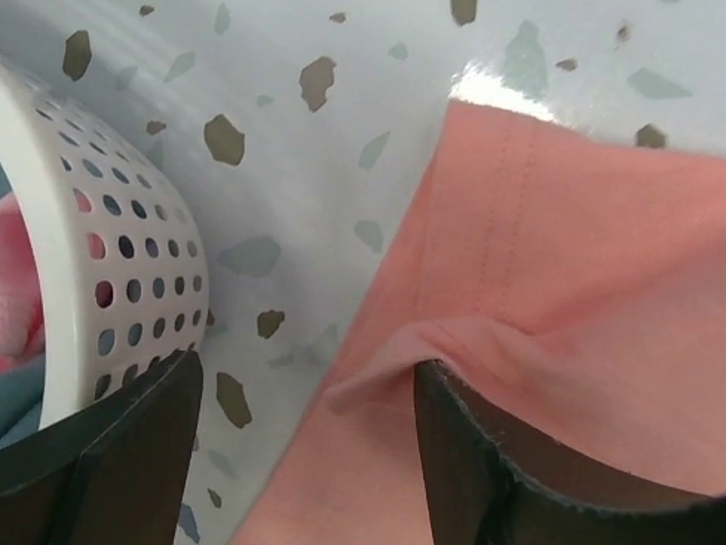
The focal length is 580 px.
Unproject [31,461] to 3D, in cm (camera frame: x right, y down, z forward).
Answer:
(-4.6, 2.6, 7.8)

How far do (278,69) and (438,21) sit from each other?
2.11 inches

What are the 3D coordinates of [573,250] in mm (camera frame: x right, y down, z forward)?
(57, -6, 159)

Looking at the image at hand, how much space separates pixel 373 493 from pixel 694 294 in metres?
0.112

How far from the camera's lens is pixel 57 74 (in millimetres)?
221

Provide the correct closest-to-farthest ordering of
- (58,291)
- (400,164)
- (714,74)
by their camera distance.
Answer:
(58,291) < (714,74) < (400,164)

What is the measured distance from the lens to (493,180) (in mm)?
166

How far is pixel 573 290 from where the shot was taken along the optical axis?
161mm

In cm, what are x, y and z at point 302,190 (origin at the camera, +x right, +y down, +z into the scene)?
(-2.0, -2.7, 18.9)

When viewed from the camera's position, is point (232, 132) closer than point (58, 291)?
No

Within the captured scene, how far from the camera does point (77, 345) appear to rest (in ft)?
0.378

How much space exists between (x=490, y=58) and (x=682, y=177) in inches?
2.36

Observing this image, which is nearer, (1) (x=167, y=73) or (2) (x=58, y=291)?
(2) (x=58, y=291)

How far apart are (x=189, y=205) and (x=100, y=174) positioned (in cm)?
5.5

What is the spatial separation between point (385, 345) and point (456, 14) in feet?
0.327

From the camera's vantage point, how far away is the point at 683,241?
151 millimetres

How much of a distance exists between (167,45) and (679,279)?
18.0cm

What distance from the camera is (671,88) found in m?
0.150

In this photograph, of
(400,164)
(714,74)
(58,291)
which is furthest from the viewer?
(400,164)

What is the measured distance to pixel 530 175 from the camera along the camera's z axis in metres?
0.162

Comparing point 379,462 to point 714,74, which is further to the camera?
point 379,462

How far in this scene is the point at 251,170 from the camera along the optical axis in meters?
0.195

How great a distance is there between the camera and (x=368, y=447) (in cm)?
18.9
